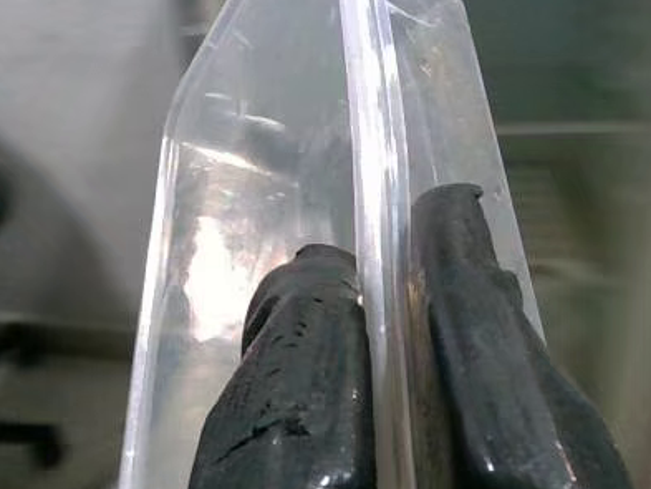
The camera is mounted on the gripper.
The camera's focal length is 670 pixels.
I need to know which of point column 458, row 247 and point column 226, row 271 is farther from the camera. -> Point column 226, row 271.
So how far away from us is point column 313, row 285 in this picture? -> 7.8 cm.
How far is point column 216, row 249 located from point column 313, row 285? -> 13.1 cm.
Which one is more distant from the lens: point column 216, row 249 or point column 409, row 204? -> Point column 216, row 249.
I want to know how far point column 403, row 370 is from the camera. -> 8.1 cm.
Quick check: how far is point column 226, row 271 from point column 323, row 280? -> 12.5 cm.
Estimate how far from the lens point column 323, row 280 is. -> 7.9 cm.
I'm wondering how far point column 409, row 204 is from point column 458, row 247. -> 1.6 cm.
